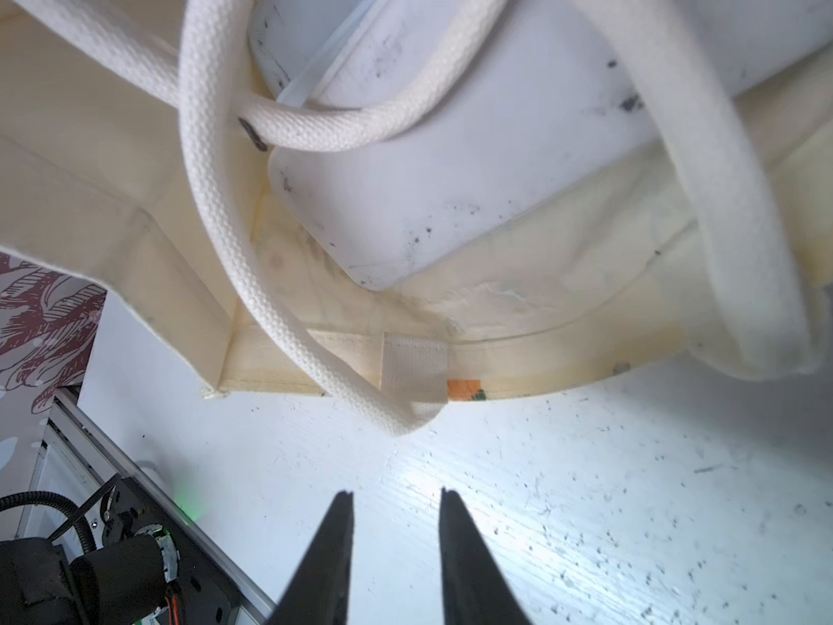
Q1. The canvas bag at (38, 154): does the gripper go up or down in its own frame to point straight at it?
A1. up

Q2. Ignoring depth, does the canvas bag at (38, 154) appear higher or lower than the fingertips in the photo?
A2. higher

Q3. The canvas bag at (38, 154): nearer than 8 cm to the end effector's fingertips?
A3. no

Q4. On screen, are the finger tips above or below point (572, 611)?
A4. above

